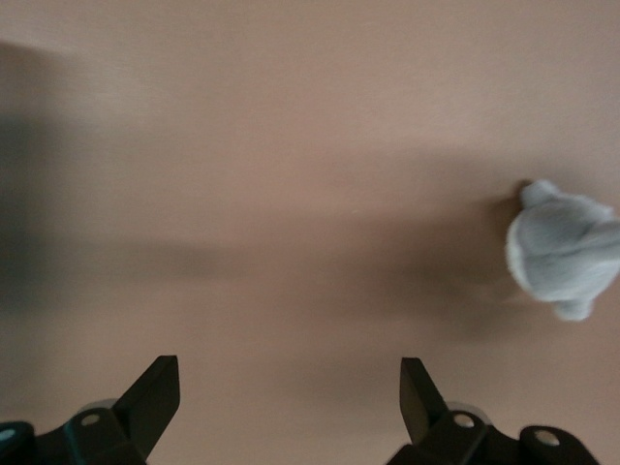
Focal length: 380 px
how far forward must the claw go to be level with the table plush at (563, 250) about 10.6 cm
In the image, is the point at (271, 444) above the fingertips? no
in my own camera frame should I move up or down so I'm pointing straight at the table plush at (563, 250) up
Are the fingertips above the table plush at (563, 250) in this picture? no
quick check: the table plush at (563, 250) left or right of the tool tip right
